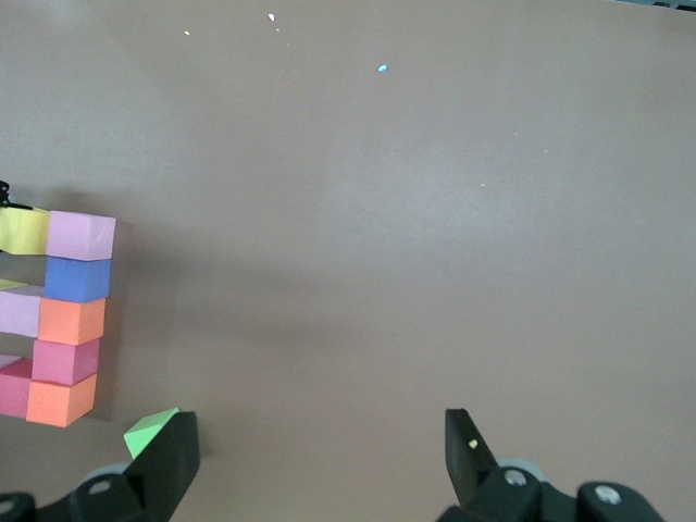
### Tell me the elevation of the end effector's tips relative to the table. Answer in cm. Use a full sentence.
To bring its tips level with the table, the hand must descend 46.7 centimetres.

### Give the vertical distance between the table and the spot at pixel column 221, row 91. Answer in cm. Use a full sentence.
The spot at pixel column 221, row 91 is 0.0 centimetres above the table.

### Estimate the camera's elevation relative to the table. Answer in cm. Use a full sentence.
The camera is 62.5 centimetres above the table.

